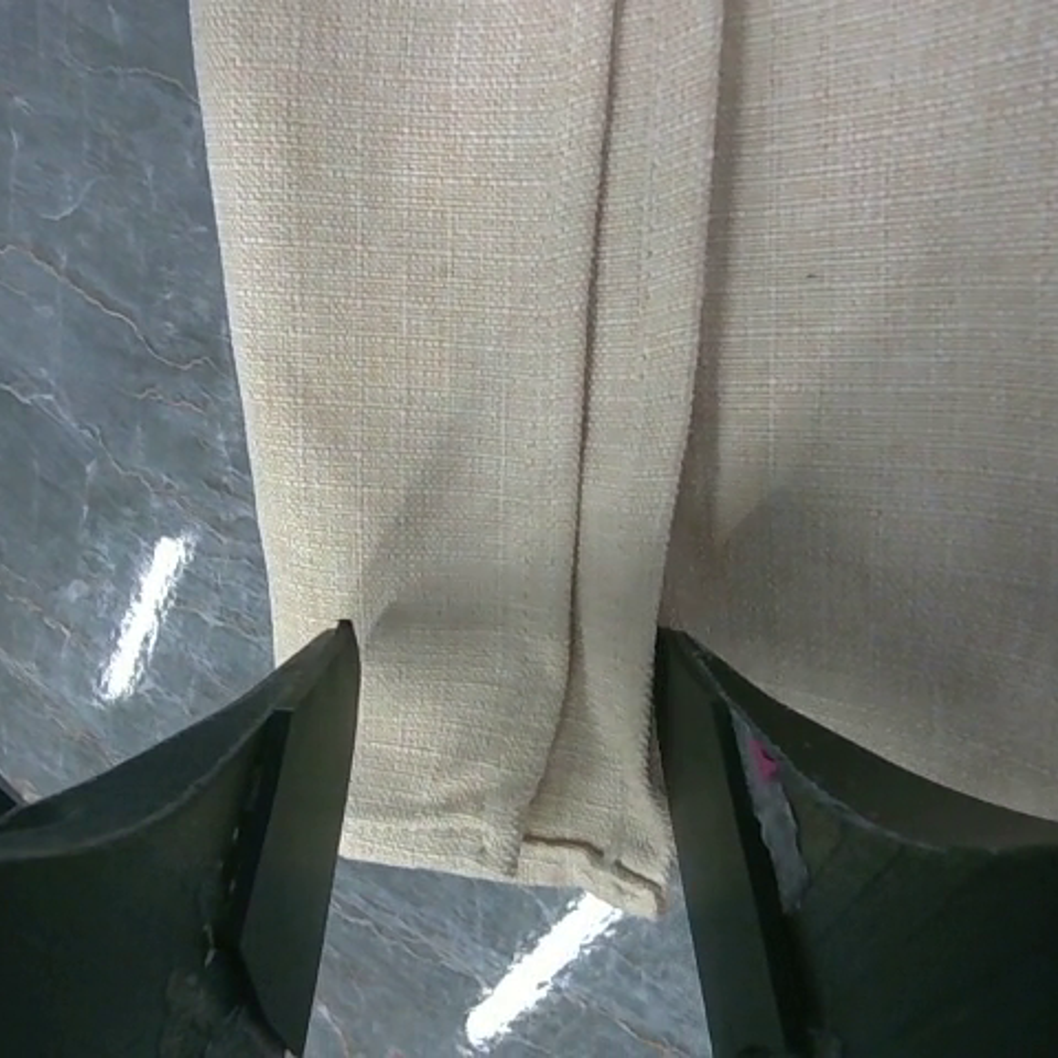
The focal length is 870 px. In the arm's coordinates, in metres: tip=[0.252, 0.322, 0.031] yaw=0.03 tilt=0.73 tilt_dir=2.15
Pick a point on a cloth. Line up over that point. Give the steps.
Cloth: at (781, 329)
Going straight down, the gripper lands at: (527, 632)
Gap right in the picture: about 0.041 m
Gap up in the picture: about 0.055 m
Picture right, in the arm's axes = (cos(yaw), sin(yaw)) = (cos(0.03), sin(0.03)) = (1.000, 0.030)
Picture up, in the arm's axes = (-sin(yaw), cos(yaw)) = (-0.030, 1.000)
Move = gap right * picture right + gap up * picture up = 0.041 * (1.000, 0.030) + 0.055 * (-0.030, 1.000) = (0.039, 0.056) m
Goal = tip + move = (0.252, 0.322) + (0.039, 0.056) = (0.291, 0.378) m
Distance to move = sqrt(0.039^2 + 0.056^2) = 0.068 m
Lined up before moving (within 0.02 m)? 0.068 >= 0.02, so no
